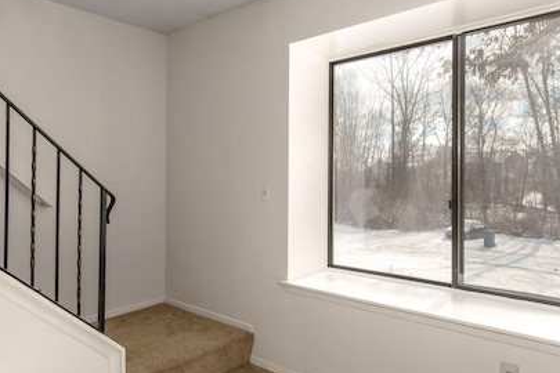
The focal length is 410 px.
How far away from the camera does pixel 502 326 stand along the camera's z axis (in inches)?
71.6

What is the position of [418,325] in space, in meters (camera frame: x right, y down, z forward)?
(0.72, 0.72, 2.08)

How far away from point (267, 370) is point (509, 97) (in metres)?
2.27

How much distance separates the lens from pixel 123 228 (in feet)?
11.1

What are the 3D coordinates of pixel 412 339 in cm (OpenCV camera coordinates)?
(70, 80, 210)

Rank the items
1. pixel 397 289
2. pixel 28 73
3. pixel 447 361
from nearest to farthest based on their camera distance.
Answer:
1. pixel 447 361
2. pixel 397 289
3. pixel 28 73

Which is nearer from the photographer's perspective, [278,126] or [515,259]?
[515,259]

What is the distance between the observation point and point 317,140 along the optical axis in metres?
2.93

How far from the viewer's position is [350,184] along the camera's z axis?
291 cm

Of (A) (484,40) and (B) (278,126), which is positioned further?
(B) (278,126)

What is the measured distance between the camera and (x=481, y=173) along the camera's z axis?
2255 millimetres

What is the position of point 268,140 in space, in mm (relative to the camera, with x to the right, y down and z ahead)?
(-67, -318, 2824)

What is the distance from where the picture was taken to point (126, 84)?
3.41m

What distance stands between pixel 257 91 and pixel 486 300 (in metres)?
1.96

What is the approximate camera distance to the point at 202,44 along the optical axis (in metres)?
3.30

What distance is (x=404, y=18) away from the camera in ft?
7.32

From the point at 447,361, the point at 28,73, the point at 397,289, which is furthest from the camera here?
the point at 28,73

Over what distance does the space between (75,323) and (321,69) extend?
86.0 inches

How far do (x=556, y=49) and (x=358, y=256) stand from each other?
1.70m

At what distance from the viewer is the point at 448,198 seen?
2391 mm

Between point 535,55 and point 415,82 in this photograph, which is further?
point 415,82

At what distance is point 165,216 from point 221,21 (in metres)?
1.69

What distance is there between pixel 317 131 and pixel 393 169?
0.61m
